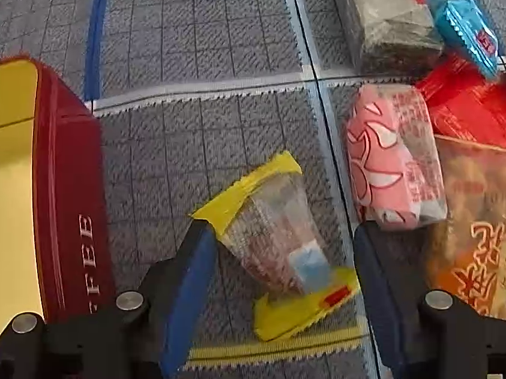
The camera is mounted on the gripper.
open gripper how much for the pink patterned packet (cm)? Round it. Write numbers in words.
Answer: Three centimetres.
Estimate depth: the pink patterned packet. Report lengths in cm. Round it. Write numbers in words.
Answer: Twelve centimetres.
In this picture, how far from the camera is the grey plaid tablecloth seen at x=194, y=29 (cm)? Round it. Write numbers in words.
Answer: Seventeen centimetres.
